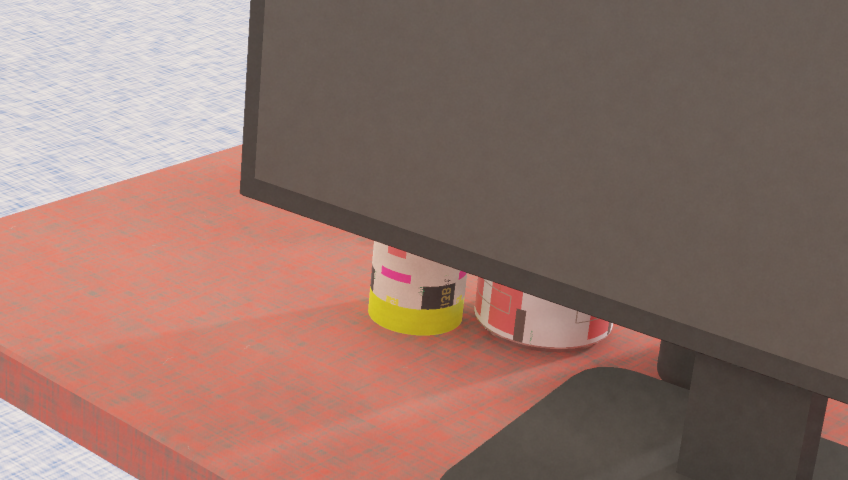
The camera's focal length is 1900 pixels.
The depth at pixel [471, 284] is 1053 mm.
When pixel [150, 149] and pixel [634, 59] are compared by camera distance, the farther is pixel [150, 149].
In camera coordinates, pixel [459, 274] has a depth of 987 mm.
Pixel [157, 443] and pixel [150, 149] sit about 2516 mm from each other.
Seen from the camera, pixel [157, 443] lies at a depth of 873 mm.
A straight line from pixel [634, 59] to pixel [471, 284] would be 278 mm long.
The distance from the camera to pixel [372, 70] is 877 mm.
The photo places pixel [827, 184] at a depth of 772 mm.
